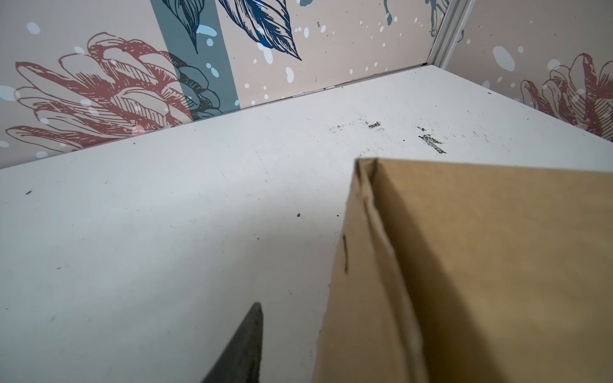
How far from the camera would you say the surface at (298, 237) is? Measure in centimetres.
22.1
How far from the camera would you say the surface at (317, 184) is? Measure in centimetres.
27.2
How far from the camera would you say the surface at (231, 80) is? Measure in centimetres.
39.0
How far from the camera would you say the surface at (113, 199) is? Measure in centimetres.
24.4
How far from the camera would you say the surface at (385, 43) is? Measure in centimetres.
51.5
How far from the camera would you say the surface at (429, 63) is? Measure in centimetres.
61.7
